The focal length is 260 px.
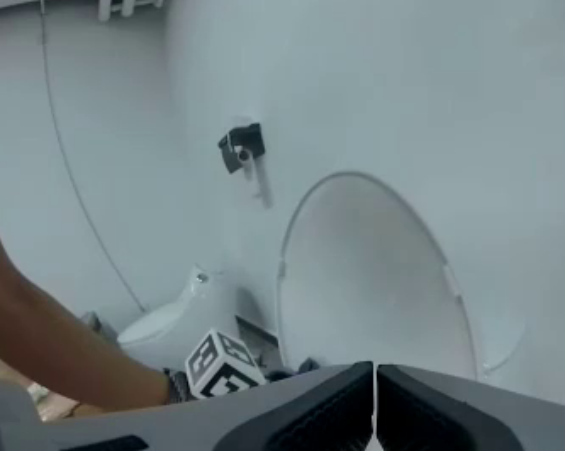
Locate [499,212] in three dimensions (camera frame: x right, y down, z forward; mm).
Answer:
(370, -27, 335)

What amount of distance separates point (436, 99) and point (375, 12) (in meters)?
0.253

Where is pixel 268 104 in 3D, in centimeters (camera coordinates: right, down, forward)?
(-6.1, -40.1, 84.2)

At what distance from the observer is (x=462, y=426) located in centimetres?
4.6

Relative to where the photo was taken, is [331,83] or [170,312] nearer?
[331,83]

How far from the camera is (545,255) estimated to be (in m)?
0.274

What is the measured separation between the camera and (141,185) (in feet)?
5.551

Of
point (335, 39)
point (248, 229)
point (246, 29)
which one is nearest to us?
point (335, 39)

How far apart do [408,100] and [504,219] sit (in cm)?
30.2

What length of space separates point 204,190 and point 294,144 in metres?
0.972

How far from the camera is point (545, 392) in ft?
0.952

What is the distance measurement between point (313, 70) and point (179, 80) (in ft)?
4.264

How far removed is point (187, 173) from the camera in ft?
5.978

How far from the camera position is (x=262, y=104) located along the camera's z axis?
2.877ft

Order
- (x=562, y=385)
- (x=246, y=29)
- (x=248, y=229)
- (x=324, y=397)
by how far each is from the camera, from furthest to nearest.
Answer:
(x=248, y=229)
(x=246, y=29)
(x=562, y=385)
(x=324, y=397)

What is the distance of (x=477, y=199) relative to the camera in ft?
1.200

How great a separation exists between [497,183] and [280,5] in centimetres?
80.7

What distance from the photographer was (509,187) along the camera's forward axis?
1.018 ft

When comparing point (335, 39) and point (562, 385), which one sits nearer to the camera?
point (562, 385)

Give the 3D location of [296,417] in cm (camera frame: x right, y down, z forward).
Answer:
(0.0, 5.7, 6.6)

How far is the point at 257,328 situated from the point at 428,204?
1.403 metres

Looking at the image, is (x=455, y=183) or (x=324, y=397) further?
(x=455, y=183)

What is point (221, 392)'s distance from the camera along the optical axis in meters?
0.283
